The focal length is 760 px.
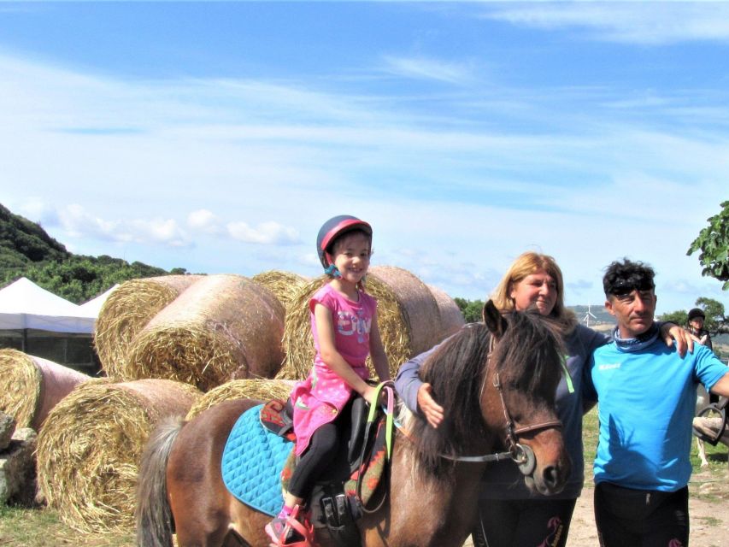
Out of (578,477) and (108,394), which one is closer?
(578,477)

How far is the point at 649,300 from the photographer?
3197 mm

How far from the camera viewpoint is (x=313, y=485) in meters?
3.23

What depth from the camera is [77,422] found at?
6.63 metres

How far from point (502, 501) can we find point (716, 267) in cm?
606

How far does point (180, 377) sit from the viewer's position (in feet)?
24.1

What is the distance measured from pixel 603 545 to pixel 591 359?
0.80 meters

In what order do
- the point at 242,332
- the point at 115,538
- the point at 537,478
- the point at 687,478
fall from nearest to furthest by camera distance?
the point at 537,478 < the point at 687,478 < the point at 115,538 < the point at 242,332

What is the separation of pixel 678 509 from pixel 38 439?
18.8 ft

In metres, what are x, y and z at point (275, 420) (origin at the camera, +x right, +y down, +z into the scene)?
(-0.43, 0.70, 3.65)

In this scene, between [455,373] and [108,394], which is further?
[108,394]

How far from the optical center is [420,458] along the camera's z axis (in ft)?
9.90

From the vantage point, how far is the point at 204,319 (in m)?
7.15

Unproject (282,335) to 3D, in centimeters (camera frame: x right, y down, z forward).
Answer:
(-84, 63, 778)

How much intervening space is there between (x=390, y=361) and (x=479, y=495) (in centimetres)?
410

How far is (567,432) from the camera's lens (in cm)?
321

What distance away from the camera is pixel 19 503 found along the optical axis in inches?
283

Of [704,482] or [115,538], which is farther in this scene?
[704,482]

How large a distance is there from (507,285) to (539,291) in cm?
18

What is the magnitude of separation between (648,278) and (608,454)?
2.52 ft

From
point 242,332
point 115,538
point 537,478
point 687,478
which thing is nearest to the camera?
point 537,478

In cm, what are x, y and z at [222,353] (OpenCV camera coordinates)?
(-131, 74, 706)

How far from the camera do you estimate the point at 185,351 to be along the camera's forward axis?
282 inches
